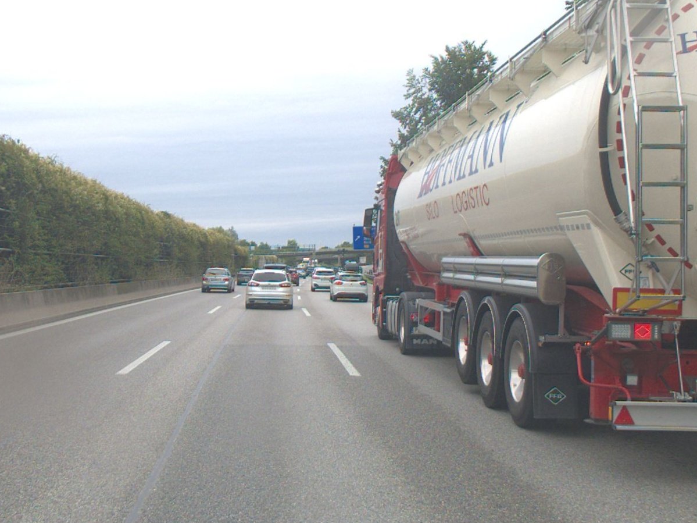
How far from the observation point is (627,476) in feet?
23.1

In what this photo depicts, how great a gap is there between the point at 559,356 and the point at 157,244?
153 feet

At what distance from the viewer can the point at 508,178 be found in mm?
10135

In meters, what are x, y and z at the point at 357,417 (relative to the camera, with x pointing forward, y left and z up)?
(9.81, -0.09, -1.55)

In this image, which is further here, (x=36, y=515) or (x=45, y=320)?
(x=45, y=320)

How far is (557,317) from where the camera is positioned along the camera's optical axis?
848cm

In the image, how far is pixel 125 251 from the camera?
1654 inches

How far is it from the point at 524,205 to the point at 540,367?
1.65 m

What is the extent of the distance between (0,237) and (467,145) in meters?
16.2

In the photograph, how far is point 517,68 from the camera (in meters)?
10.2

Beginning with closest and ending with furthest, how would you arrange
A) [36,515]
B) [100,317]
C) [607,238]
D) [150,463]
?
[36,515]
[150,463]
[607,238]
[100,317]

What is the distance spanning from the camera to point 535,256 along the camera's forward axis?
10257mm

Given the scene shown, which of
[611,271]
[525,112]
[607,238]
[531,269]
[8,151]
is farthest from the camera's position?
[8,151]

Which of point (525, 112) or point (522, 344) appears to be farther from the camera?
point (525, 112)

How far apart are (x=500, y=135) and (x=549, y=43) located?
5.41ft

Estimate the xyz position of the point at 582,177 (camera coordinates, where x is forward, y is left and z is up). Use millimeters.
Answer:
(7806, -1905, 656)

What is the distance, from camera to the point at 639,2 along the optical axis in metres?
6.90

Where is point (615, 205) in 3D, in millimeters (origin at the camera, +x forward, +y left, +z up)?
(7259, -2015, 405)

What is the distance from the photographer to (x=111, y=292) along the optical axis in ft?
120

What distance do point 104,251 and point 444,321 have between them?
25766mm

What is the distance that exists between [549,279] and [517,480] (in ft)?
7.48

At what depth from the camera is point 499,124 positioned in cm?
1239
